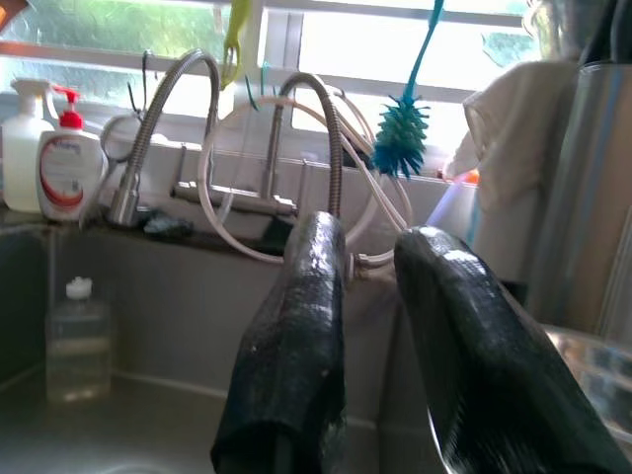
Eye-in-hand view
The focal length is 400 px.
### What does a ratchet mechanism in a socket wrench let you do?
It lets you keep turning a fastener in one direction without removing the wrench between strokes.

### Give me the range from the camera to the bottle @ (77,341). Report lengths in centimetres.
51.7

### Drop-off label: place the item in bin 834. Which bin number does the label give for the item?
The label says the item goes in bin 834.

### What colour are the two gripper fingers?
Black

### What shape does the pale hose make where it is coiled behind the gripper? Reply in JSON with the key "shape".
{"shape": "loop"}

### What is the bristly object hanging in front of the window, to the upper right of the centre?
A bottle brush

